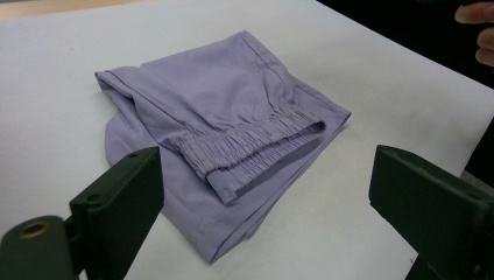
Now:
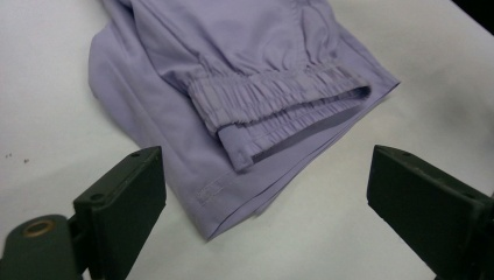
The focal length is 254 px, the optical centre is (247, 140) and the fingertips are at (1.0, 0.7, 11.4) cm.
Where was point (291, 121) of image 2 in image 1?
[263, 159]
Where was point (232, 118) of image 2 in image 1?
[216, 164]
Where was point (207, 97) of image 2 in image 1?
[195, 152]
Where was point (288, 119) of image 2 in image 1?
[260, 158]
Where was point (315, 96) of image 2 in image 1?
[279, 137]
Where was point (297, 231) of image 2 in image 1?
[284, 246]
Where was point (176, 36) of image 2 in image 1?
[166, 113]
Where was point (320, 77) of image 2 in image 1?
[283, 121]
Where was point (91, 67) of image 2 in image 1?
[107, 145]
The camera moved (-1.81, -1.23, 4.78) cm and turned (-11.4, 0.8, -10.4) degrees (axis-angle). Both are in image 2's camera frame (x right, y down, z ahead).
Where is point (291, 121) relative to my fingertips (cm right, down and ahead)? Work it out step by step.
In image 1: (263, 159)
Lens distortion: small
Without the rotation = (263, 159) rotated by (11.4, -0.8, 10.4) degrees = (260, 111)
Parallax in x = 260 - 291 = -31 px
Pixels from centre = 260 - 247 = 13 px
Depth = (focal length × move right - pixels from centre × move ahead) / parallax = (254 × (-1.81) - 13 × 4.78) / (-31) = (-459.74 - 62.14) / (-31) = -521.88 / (-31) = 16.8 cm
Right of the camera = (x - centre x) × depth / focal length = (291 - 247) × 16.8 / 254 = 2.9 cm
Down from the camera = (y - centre y) × depth / focal length = (121 - 140) × 16.8 / 254 = -1.3 cm
Offset = (right, down, depth) - fingertips = (2.9, -1.3, 16.8) - (1.0, 0.7, 11.4) = (1.9, -2.0, 5.4) cm
If I closed now, would that point be between the fingertips? no
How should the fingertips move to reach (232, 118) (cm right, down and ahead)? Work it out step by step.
In image 1: (216, 164)
Lens distortion: small
Without the rotation = (216, 164) rotated by (11.4, -0.8, 10.4) degrees = (213, 107)
Parallax in x = 213 - 232 = -19 px
Pixels from centre = 213 - 247 = -34 px
Depth = (focal length × move right - pixels from centre × move ahead) / parallax = (254 × (-1.81) - (-34) × 4.78) / (-19) = (-459.74 - (-162.52)) / (-19) = -297.22 / (-19) = 15.6 cm
Right of the camera = (x - centre x) × depth / focal length = (232 - 247) × 15.6 / 254 = -0.9 cm
Down from the camera = (y - centre y) × depth / focal length = (118 - 140) × 15.6 / 254 = -1.4 cm
Offset = (right, down, depth) - fingertips = (-0.9, -1.4, 15.6) - (1.0, 0.7, 11.4) = (-1.9, -2.1, 4.2) cm
If I closed now, would that point be between the fingertips? no
